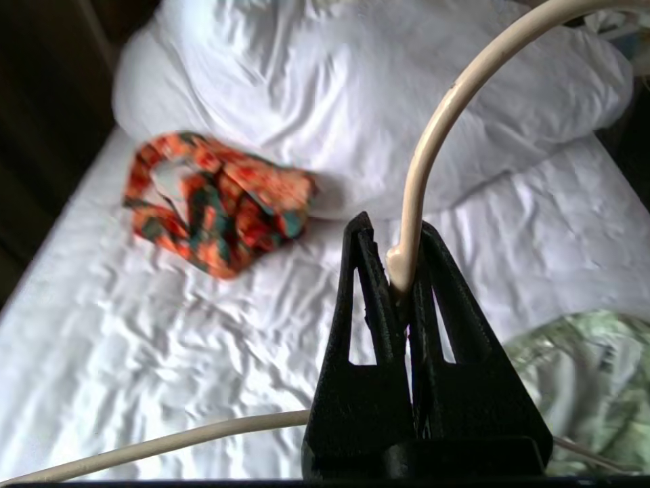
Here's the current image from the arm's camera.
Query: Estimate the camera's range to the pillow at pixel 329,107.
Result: approximately 75.3 cm
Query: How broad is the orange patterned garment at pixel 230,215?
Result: approximately 22.7 cm
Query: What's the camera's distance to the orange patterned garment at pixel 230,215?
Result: approximately 74.2 cm
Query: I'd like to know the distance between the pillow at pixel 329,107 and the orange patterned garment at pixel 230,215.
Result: approximately 25.2 cm
